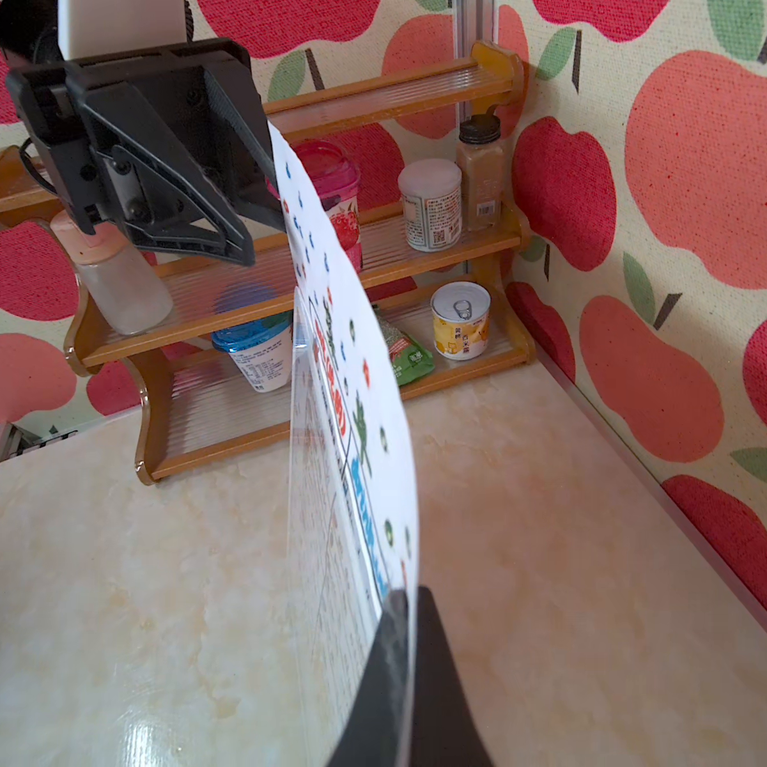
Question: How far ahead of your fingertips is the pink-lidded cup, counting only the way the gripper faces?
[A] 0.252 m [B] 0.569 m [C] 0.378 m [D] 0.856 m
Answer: C

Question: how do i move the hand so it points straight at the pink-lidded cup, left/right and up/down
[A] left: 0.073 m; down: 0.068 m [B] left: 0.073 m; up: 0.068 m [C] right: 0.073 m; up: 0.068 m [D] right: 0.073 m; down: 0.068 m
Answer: B

